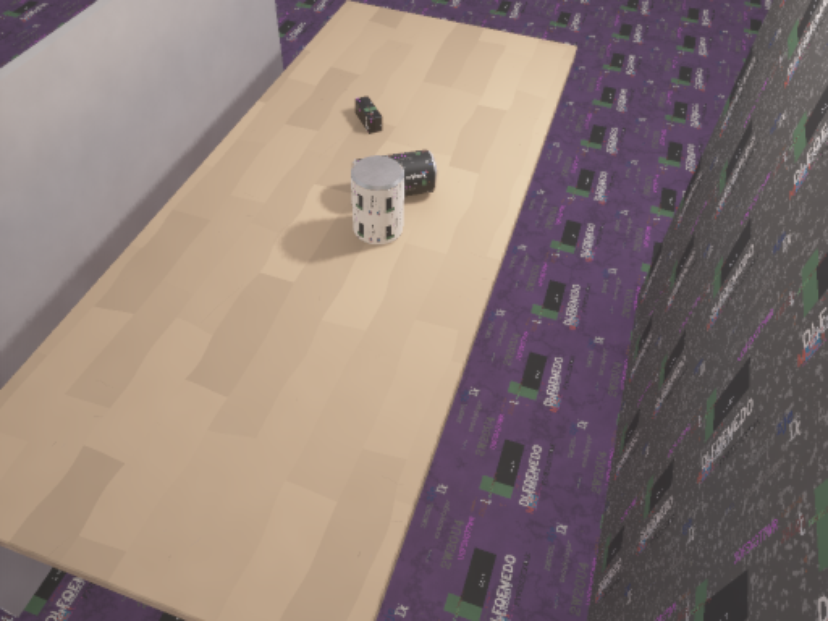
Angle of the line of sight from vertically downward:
40 deg
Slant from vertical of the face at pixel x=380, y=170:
90 deg
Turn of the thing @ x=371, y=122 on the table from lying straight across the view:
66 deg
